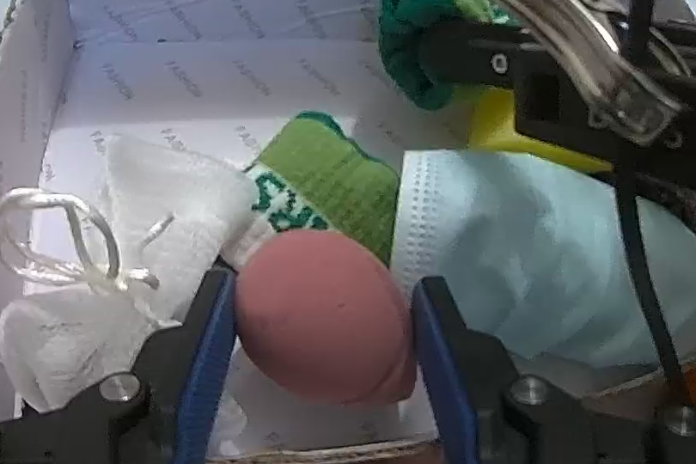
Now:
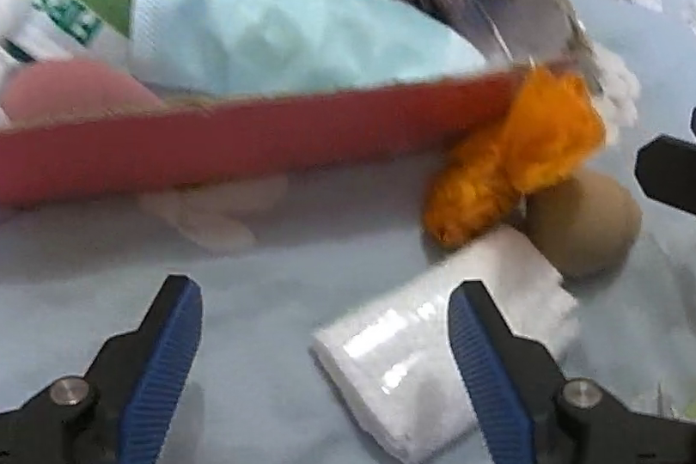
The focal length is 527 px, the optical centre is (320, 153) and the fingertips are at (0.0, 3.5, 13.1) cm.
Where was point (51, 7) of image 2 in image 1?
[274, 211]
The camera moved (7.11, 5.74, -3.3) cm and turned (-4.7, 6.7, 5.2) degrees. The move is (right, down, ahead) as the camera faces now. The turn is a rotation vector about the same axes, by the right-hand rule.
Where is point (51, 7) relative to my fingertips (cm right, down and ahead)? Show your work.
In image 1: (274, 211)
Lens distortion: too large to triangulate
Depth by eye ~ 16.7 cm
Right of the camera ~ -9.7 cm
Down from the camera ~ -5.3 cm
Offset = (right, down, depth) - fingertips = (-9.7, -5.3, 16.7) - (0.0, 3.5, 13.1) = (-9.7, -8.8, 3.6) cm
Between the fingers? no
